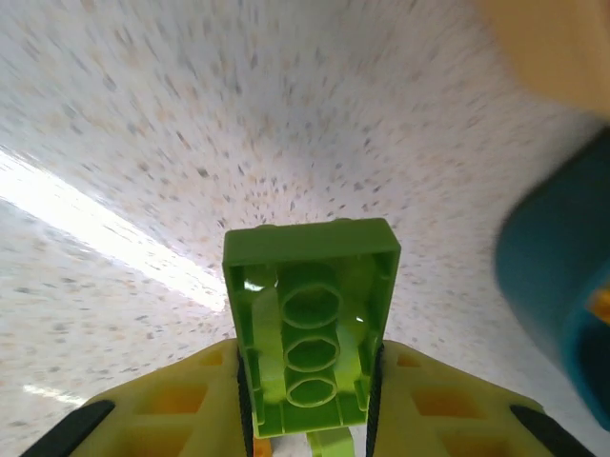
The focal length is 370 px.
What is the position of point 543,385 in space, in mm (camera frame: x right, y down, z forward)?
(192, 127, 295)

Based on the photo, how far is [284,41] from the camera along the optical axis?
0.14m

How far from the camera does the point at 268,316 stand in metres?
0.08

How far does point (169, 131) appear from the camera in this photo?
144mm

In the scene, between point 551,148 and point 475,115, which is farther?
point 551,148

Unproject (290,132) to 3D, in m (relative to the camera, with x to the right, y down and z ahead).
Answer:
(-0.006, -0.040, 0.157)

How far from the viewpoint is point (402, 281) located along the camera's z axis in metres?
0.21

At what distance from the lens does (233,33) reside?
13.6 cm

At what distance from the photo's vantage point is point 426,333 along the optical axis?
23.2 cm

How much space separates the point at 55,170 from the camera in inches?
5.48

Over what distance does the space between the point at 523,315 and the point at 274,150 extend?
159mm

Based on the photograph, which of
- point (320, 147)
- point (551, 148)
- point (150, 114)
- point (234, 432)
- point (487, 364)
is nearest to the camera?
point (234, 432)

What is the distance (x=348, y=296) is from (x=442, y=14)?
13.5 cm

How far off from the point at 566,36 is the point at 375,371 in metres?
0.12

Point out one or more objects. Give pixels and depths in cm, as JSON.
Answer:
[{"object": "green brick", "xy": [310, 333], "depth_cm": 8.2}, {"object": "bench", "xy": [143, 143], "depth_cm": 14.3}]

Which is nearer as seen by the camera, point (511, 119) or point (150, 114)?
point (150, 114)

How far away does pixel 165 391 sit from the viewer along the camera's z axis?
0.07m

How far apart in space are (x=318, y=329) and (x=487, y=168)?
15.2 centimetres
